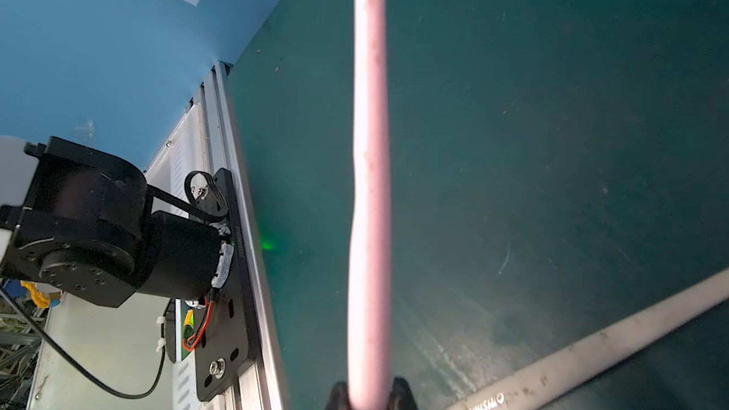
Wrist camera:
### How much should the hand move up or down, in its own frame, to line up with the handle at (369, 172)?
It's 5.7 cm up in the gripper's frame.

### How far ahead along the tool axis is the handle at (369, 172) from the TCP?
1.0 cm along the approach axis.

